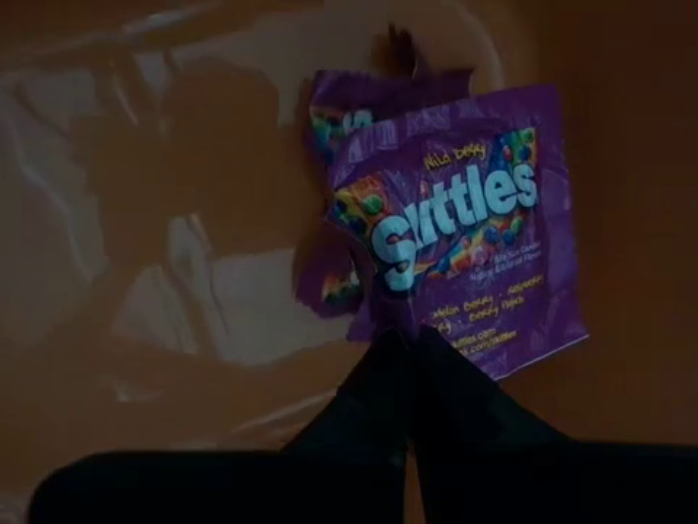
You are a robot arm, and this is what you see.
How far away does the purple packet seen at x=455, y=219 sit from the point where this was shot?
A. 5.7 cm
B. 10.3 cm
B.
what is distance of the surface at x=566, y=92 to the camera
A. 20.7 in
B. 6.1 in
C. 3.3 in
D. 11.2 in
B.
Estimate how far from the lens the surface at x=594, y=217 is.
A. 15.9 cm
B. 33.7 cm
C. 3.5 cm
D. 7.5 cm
A.
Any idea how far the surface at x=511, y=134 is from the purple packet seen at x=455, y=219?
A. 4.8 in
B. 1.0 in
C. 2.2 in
B.
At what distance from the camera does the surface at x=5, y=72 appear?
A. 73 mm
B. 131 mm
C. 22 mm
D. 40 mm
B.
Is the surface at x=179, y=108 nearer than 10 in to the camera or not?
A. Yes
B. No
A.
